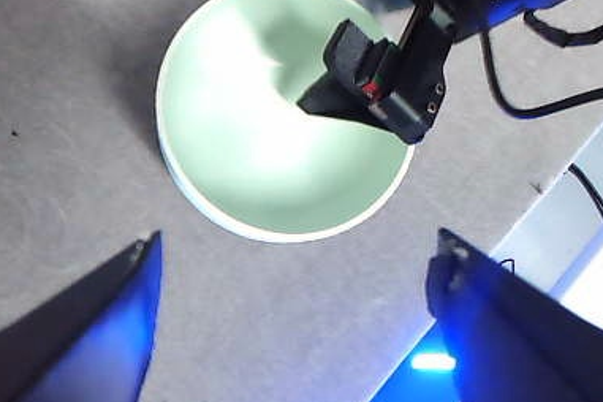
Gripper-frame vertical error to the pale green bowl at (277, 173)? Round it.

down: 11 cm

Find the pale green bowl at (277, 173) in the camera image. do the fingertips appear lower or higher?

lower

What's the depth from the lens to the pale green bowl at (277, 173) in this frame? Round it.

approximately 43 cm

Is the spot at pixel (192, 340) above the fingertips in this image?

no

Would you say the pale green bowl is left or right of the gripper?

left

